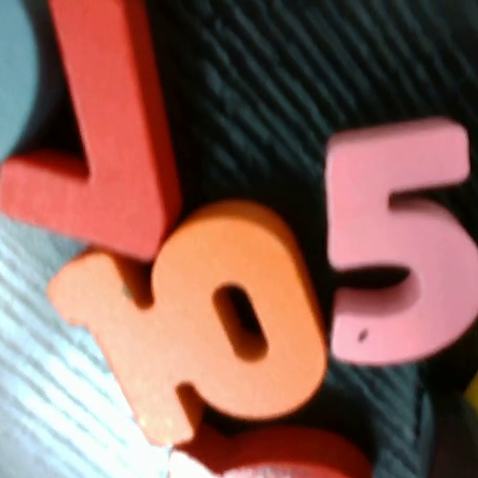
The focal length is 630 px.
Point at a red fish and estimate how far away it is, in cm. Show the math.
Location: (280, 467)
Edge pixels: (171, 465), (370, 465)
Span in the image = 370 − 171 = 199 px
Physical span ≈ 3.6 cm
Depth = focal length × physical span / span in the image = 630 × 3.6 / 199 = 11.4 cm
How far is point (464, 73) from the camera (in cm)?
9.9
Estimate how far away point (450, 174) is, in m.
0.09
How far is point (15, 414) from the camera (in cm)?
12.3
